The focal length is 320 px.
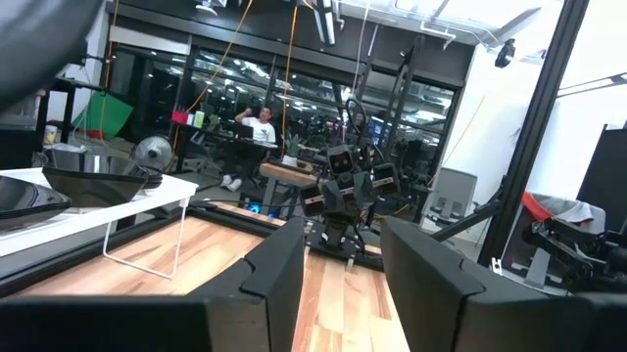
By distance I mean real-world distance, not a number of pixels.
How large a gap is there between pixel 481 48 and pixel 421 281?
5214mm

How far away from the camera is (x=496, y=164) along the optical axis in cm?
401.8

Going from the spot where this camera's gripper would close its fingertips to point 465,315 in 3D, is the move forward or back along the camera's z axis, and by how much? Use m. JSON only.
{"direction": "back", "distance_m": 0.052}

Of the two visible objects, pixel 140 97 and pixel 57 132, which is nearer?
pixel 57 132

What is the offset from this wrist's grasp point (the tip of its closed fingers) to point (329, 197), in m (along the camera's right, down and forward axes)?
(0.016, 0.015, 0.497)

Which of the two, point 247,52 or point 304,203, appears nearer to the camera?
point 304,203

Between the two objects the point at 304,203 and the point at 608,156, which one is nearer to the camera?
the point at 304,203

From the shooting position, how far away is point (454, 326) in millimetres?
61

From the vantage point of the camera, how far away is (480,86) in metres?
4.357

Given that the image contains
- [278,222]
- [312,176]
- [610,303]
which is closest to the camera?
[610,303]

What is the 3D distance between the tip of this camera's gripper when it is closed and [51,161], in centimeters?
36.1

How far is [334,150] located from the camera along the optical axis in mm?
621

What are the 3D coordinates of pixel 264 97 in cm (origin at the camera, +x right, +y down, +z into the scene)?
(-75.5, -119.7, 463.8)

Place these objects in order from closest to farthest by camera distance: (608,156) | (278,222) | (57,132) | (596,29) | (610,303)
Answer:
(610,303) → (278,222) → (608,156) → (596,29) → (57,132)

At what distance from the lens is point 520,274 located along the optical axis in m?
2.194

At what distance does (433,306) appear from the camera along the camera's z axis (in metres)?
0.069

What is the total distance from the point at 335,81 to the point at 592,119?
2961 mm

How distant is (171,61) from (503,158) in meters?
4.787

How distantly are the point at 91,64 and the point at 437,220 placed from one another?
519.1 centimetres

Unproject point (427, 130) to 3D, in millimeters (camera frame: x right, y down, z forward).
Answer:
(1615, -701, 4568)

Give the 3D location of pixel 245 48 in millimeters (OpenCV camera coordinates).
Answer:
(-1023, -1906, 4603)

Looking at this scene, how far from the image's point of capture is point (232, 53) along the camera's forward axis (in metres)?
4.618

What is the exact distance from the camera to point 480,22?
4026 mm

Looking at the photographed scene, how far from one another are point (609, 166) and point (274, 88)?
3832mm

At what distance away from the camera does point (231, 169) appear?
448.2 cm

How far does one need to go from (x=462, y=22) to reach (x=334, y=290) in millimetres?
4583

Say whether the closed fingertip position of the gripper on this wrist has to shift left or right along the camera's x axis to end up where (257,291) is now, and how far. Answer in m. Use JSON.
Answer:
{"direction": "left", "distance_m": 0.021}
